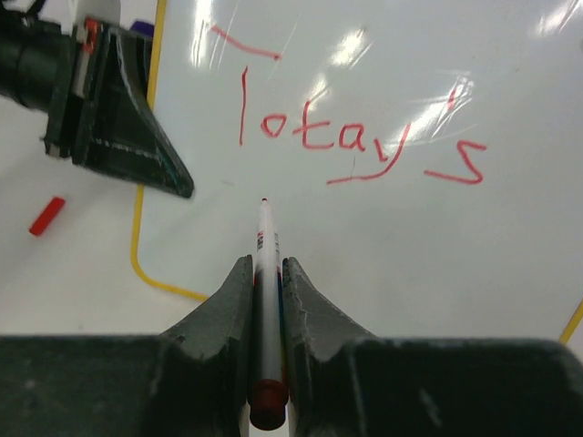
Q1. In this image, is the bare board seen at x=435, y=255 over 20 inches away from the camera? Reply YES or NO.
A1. NO

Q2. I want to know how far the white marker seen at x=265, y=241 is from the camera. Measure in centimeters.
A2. The white marker seen at x=265, y=241 sits 16.9 centimeters from the camera.

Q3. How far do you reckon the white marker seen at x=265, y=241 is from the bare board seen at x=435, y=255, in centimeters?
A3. Between the white marker seen at x=265, y=241 and the bare board seen at x=435, y=255, the distance is 18.4 centimeters.

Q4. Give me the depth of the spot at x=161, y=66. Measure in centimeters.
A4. Measured from the camera, the spot at x=161, y=66 is 27.7 centimeters away.

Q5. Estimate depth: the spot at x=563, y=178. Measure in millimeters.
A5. The camera sees the spot at x=563, y=178 at a depth of 264 millimeters.

